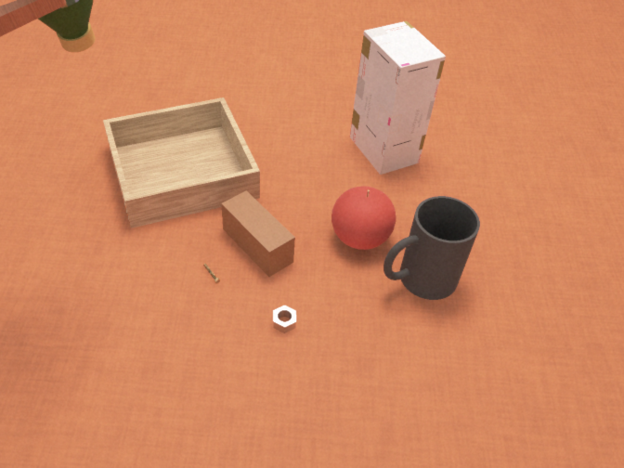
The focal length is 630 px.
depth to the nut at x=284, y=313 (centimetres) = 72.3
which farther the tray at x=180, y=160 or the block at x=258, y=233 = tray
measured depth of the mug at x=432, y=255 (centimetres) = 70.2
